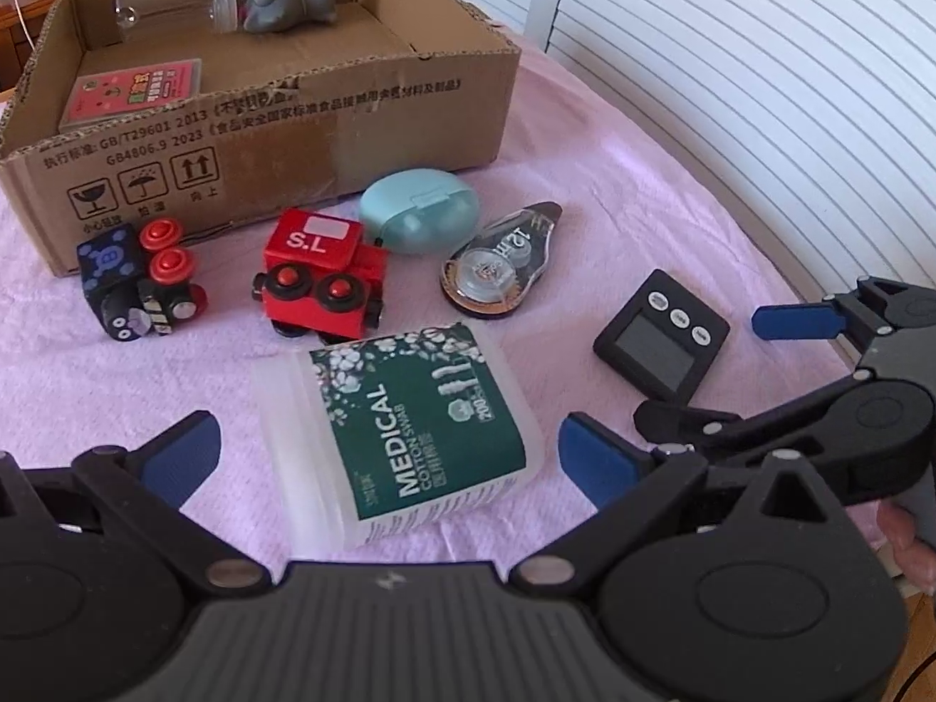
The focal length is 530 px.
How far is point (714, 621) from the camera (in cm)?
4.5
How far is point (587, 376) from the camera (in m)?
0.217
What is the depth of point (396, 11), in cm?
35.5
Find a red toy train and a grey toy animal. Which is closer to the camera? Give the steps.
Red toy train: pixel (323, 279), depth ≈ 20.5 cm
Grey toy animal: pixel (279, 3), depth ≈ 34.0 cm
Compare the depths: 20.5 < 34.0
Closer: red toy train
